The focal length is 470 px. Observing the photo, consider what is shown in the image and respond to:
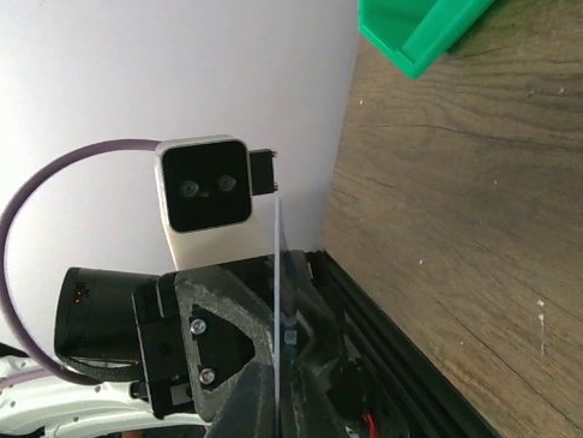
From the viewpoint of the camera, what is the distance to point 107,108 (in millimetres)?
644

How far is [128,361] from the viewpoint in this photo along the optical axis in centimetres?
28.7

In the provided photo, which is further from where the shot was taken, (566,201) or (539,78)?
(539,78)

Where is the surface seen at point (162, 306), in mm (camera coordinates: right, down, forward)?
(-59, 40, 212)

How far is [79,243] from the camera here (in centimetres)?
68.5

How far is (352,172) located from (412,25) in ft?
0.72

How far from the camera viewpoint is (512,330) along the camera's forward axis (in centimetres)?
30.4

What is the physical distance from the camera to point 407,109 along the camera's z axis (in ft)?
1.57

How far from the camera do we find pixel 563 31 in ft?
0.97

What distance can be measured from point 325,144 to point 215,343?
1.846 feet

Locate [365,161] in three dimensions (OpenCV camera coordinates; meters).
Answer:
(0.088, -0.069, 0.567)

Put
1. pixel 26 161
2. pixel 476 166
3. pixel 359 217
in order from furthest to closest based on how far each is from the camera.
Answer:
pixel 26 161 → pixel 359 217 → pixel 476 166

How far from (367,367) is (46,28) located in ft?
1.90

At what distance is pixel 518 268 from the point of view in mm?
306

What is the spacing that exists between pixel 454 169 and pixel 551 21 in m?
0.12

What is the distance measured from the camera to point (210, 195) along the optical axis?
219 millimetres

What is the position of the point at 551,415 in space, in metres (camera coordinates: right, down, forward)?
(0.146, 0.111, 0.268)

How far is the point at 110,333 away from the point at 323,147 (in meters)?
0.52

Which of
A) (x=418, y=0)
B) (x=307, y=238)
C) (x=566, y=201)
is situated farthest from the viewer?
(x=307, y=238)

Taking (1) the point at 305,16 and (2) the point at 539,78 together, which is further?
(1) the point at 305,16

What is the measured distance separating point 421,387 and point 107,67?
554 mm

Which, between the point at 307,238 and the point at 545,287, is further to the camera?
the point at 307,238

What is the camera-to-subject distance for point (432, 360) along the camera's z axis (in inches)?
15.12
